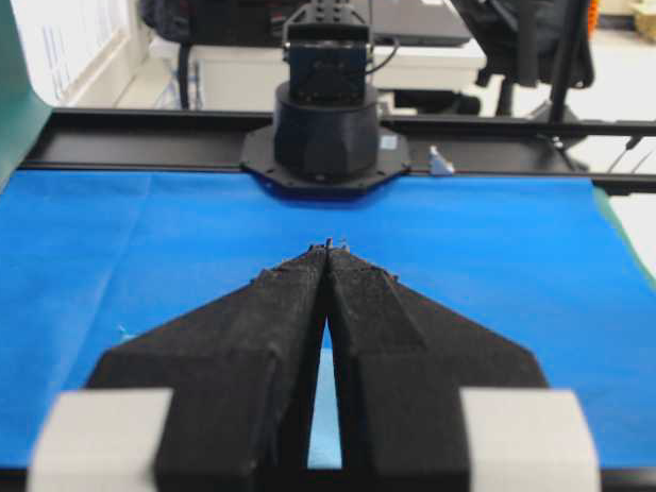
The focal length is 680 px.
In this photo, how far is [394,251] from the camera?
669 millimetres

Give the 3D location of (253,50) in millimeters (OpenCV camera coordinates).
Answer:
(-175, -462, 1590)

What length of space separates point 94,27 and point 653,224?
2.533 metres

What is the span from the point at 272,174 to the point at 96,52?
231.9 cm

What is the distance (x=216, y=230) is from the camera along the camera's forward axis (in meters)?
0.697

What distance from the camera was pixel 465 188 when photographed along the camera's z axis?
2.565 feet

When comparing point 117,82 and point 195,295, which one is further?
point 117,82

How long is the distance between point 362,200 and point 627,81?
3.024 meters

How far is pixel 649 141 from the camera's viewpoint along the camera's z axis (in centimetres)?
92.5

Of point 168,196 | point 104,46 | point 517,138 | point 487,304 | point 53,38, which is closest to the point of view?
point 487,304

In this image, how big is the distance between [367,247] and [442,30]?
0.998 metres

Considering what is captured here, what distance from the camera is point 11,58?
793mm

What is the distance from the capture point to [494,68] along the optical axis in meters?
1.983

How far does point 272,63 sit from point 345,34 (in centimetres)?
89.3

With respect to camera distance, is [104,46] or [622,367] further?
[104,46]

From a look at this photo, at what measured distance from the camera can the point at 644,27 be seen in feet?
13.307

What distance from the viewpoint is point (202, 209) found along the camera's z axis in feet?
2.400

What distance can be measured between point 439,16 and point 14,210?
1.206 metres

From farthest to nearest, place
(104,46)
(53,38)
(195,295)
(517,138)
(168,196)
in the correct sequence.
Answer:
(104,46) → (53,38) → (517,138) → (168,196) → (195,295)

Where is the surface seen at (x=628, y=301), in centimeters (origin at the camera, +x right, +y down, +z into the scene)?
(26.9, 4.9, 60.5)

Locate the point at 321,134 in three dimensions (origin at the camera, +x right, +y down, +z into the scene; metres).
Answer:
(-0.007, -0.121, 0.733)

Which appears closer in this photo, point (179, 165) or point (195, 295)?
point (195, 295)

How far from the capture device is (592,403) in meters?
0.097
